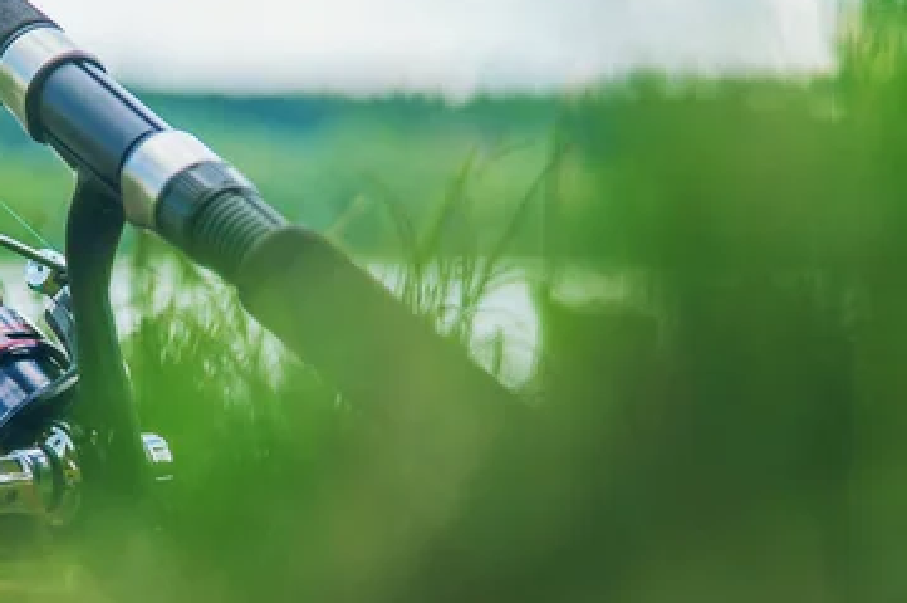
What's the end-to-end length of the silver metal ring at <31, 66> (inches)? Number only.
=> 0.9
